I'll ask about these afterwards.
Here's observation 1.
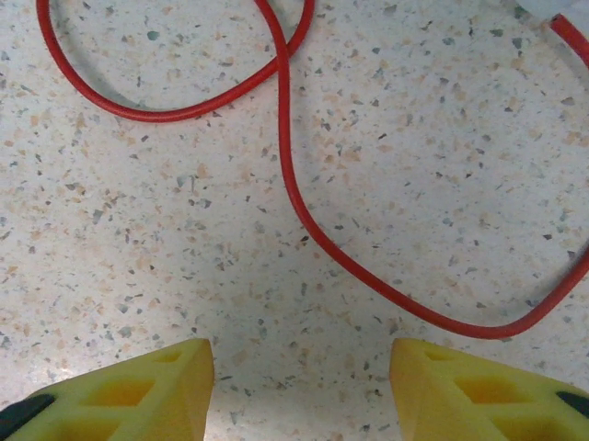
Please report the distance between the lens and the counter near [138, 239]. About 107 millimetres.
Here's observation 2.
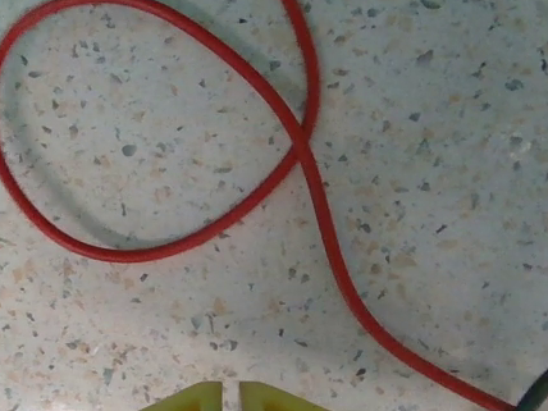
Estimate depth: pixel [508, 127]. About 114 millimetres.
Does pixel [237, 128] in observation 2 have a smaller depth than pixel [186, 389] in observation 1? No.
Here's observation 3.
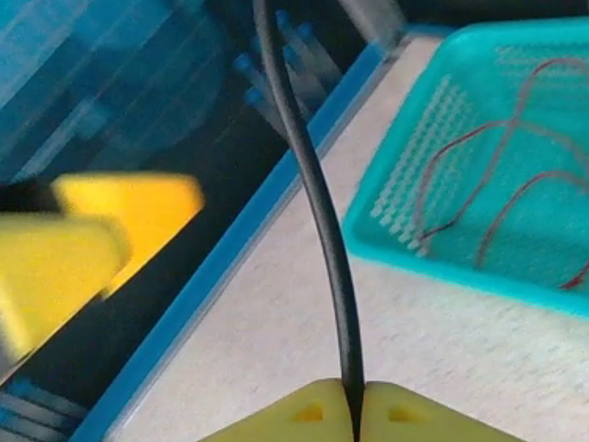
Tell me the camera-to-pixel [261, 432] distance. About 77 millimetres.
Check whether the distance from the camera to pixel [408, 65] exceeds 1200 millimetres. No.
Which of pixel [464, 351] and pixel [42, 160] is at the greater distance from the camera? Pixel [42, 160].
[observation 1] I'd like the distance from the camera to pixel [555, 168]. About 104 millimetres.
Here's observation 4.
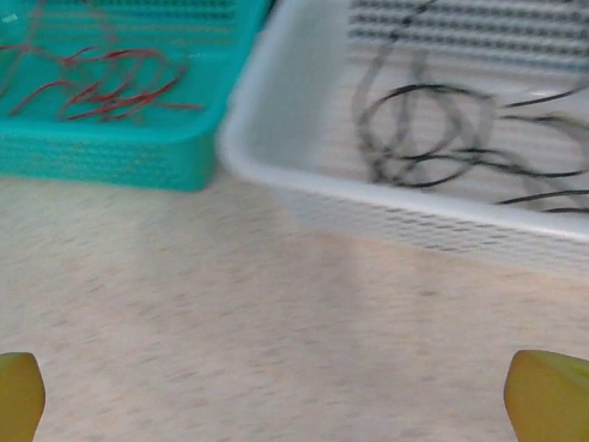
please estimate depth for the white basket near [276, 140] About 349 millimetres.
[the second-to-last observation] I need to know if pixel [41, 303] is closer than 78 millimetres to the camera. No.
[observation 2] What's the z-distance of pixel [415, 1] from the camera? About 115 millimetres.
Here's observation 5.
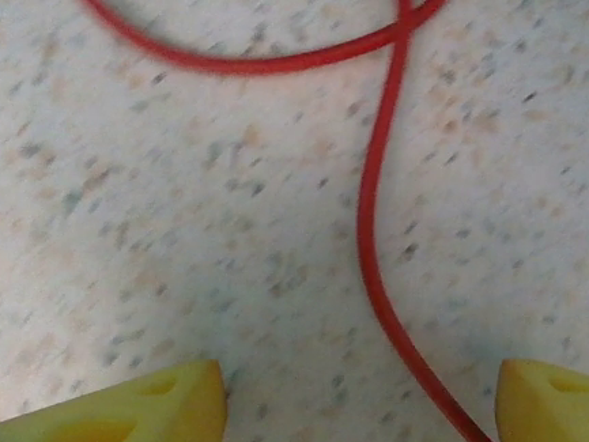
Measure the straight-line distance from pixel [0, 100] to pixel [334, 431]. About 85 millimetres.
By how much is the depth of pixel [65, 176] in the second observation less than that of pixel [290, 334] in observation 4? 207 millimetres.
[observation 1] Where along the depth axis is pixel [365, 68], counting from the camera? About 106 millimetres.
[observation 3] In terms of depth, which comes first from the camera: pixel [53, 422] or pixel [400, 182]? Pixel [400, 182].
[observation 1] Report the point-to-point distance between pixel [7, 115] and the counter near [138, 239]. About 56 millimetres.
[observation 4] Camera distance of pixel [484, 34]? About 423 millimetres.
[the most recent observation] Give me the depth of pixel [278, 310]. About 99 millimetres.
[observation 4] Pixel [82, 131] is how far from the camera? About 305 millimetres.
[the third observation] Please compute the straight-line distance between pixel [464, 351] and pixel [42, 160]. About 457 millimetres.
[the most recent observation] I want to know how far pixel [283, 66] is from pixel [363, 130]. About 19 millimetres.
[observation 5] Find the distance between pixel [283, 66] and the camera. About 98 millimetres.
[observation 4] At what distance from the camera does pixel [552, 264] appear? About 317 millimetres.
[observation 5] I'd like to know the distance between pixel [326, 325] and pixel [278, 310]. About 9 millimetres.
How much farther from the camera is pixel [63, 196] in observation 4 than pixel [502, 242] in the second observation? 295 millimetres.
